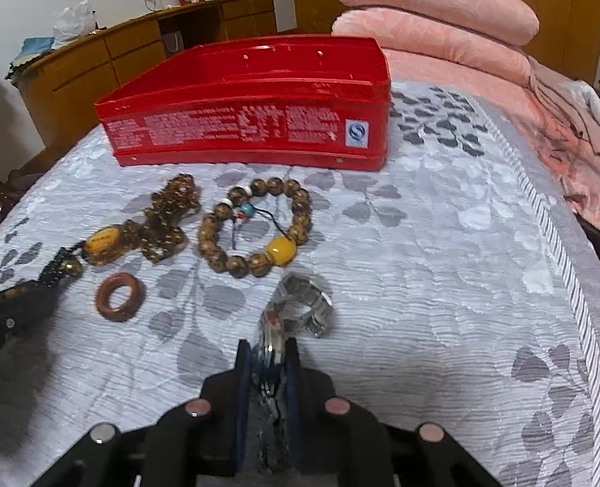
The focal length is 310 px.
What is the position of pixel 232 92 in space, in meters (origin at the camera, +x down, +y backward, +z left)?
(-0.106, -0.193, 0.044)

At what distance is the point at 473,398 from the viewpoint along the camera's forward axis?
106 mm

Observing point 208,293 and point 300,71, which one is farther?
point 300,71

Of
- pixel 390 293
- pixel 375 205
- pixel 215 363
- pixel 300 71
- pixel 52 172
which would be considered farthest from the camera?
pixel 300 71

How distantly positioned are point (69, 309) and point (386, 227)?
0.653 feet

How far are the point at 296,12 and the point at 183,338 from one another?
4351 mm

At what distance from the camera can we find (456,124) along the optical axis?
287mm

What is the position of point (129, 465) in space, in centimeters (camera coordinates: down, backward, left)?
(5.3, -5.1, 4.0)

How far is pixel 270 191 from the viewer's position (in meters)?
0.204

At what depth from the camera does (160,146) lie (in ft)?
0.769

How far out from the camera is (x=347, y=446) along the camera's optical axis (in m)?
0.059

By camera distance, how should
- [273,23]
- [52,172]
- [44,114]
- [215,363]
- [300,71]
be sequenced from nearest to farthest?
[215,363], [52,172], [300,71], [44,114], [273,23]

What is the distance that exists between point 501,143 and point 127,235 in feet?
1.156

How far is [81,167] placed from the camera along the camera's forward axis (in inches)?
10.70

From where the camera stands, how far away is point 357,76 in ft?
1.200

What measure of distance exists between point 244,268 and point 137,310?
6.3 cm

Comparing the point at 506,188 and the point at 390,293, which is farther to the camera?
the point at 506,188

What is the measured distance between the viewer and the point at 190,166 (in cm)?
24.1

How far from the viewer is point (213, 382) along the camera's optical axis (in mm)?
84

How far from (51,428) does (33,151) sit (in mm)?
2035

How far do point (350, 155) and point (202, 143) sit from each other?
0.374 ft

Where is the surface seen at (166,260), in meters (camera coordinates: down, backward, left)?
(0.009, -0.169, 0.078)
